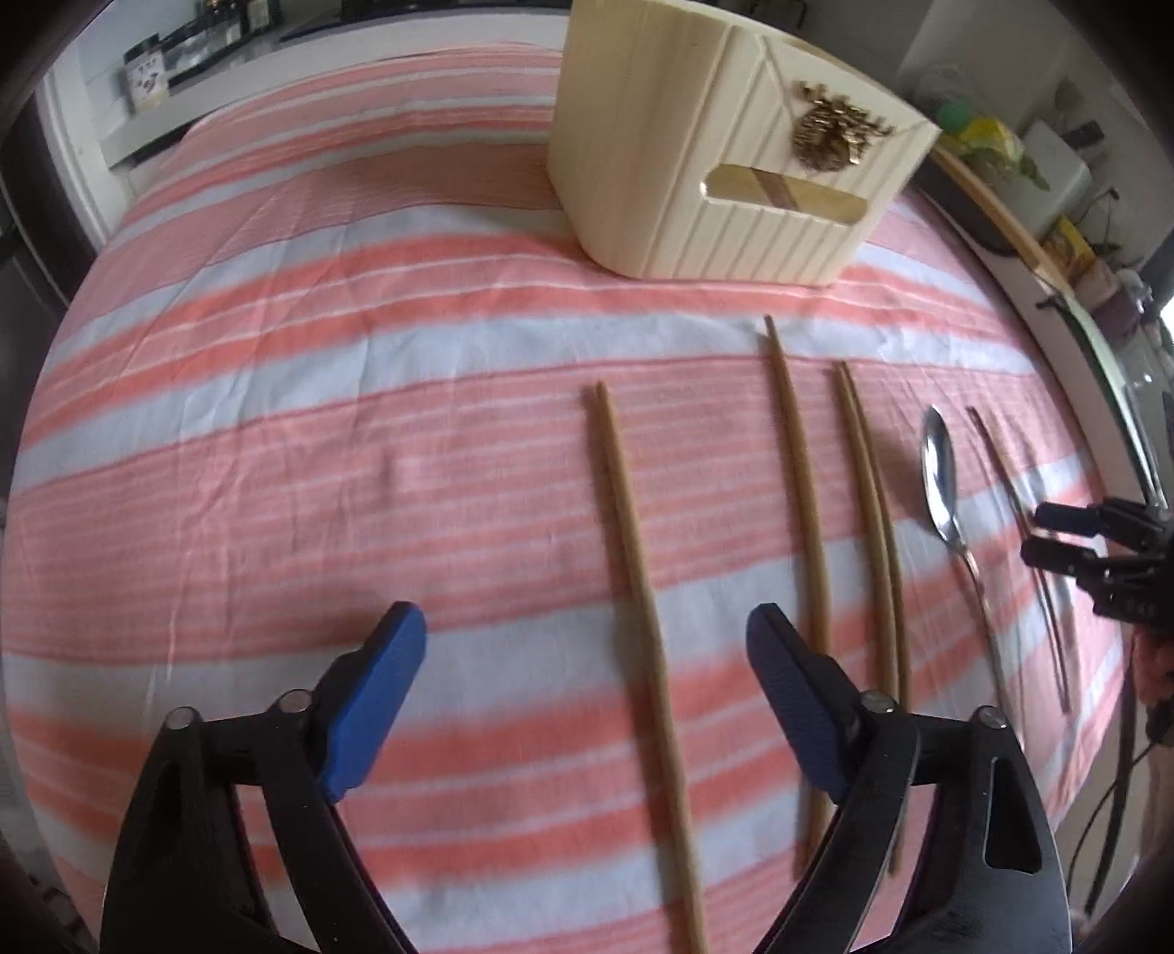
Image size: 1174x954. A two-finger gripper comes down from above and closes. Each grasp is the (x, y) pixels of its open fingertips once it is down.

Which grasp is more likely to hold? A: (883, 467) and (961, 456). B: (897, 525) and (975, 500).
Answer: A

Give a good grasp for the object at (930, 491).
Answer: [[884, 476], [964, 462]]

